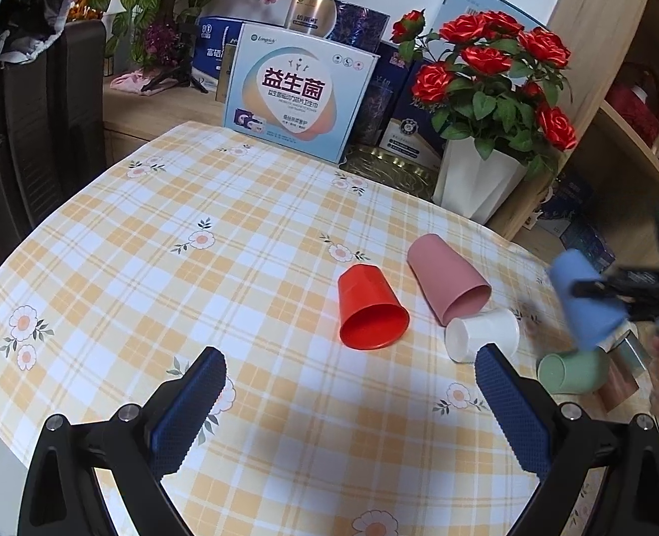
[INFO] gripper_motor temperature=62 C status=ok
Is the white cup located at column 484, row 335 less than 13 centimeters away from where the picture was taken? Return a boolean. False
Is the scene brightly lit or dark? Brightly lit
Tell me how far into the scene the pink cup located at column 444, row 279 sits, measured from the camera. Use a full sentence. From where the picture was taken, the pink cup located at column 444, row 279 is about 32.8 centimeters away.
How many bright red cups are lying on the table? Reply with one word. One
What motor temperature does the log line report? The log line reports a gripper motor temperature of 62 C.
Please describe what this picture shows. Robot grippers reach over a table with a checked floral cloth, where several coloured cups lie on their sides near a pot of red flowers and some boxes.
